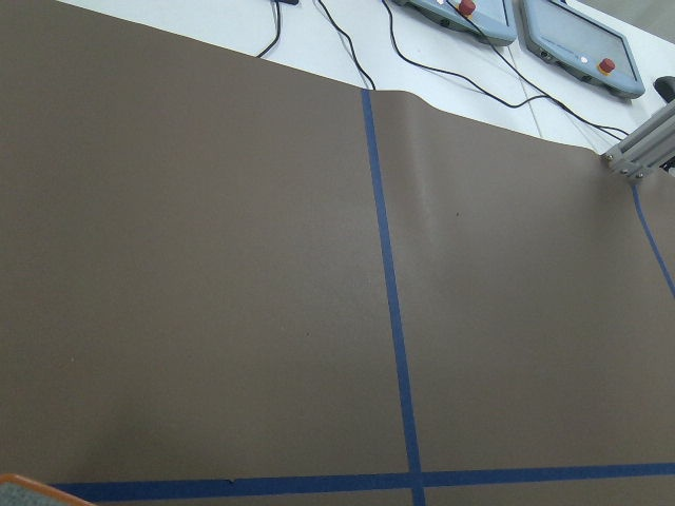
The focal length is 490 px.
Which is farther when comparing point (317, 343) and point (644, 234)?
point (644, 234)

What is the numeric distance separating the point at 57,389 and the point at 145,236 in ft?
0.391

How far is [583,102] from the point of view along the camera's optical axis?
3.200 ft

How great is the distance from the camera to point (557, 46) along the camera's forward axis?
38.93 inches

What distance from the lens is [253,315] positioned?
36.4cm

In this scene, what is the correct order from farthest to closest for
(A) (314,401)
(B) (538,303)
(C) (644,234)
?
(C) (644,234) → (B) (538,303) → (A) (314,401)

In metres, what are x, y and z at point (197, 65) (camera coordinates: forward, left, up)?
(0.463, 0.132, 0.179)

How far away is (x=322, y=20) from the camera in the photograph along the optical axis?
76.4cm

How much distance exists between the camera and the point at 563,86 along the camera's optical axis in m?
0.973

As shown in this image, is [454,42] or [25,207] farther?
[454,42]

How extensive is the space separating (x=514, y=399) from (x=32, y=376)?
36.2 cm

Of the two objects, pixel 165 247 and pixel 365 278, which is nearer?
pixel 165 247

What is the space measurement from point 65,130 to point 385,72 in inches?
20.33

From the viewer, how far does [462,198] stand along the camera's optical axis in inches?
20.47

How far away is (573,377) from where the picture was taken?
1.509ft

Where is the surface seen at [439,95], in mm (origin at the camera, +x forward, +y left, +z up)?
(792, -165, 259)

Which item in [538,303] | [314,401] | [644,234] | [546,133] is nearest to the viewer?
[314,401]

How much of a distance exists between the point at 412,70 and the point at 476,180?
33.6cm

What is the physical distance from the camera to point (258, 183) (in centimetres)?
42.4

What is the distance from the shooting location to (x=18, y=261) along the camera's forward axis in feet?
1.043

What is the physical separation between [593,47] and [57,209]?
111.9 centimetres

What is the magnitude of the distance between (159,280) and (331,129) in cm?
23.8

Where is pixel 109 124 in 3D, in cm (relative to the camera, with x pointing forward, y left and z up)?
(39.4, 18.4, 10.5)
